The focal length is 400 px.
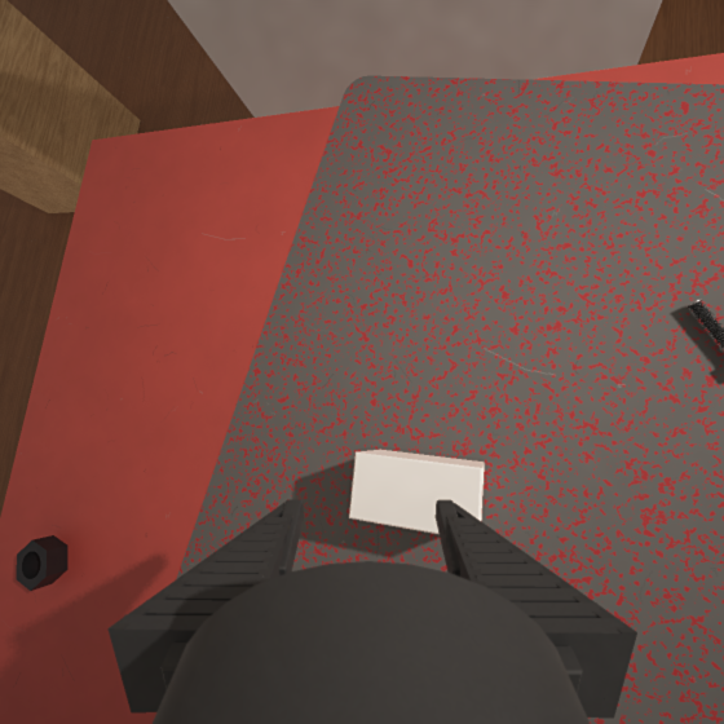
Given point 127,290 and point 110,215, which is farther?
point 110,215

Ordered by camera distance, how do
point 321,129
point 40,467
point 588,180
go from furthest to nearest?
point 40,467, point 321,129, point 588,180

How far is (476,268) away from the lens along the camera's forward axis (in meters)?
0.27

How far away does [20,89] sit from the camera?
1.18 m

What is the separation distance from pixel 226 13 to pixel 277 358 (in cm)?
48.9

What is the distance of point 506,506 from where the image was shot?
236 mm

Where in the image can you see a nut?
(49, 563)

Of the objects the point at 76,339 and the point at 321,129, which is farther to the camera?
the point at 76,339

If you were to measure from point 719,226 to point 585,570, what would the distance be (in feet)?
0.68

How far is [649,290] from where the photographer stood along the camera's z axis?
0.764ft

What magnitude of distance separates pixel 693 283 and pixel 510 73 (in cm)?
45.9

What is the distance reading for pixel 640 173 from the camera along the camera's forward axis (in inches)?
9.65

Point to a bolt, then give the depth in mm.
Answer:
(707, 321), 214 mm

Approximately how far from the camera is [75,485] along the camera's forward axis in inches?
13.25

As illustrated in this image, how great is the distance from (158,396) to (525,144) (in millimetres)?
329

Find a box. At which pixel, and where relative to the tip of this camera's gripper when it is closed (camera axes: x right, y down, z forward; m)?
(413, 488), offset (0.023, 0.011, 0.058)

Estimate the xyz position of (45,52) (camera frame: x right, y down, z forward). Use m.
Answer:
(-0.964, -0.945, 1.234)

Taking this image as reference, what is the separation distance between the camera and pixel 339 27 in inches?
19.83

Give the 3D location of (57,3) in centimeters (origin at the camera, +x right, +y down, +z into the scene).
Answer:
(-141.8, -167.1, 188.3)

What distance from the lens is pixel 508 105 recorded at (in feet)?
0.92
